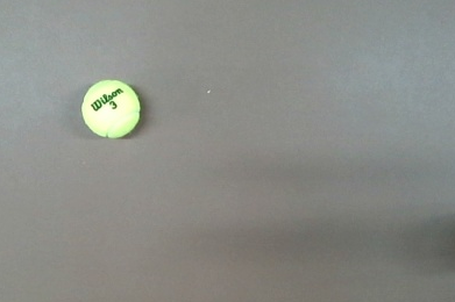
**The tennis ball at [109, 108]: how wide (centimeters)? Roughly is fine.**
about 7cm

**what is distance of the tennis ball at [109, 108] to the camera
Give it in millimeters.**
about 515mm

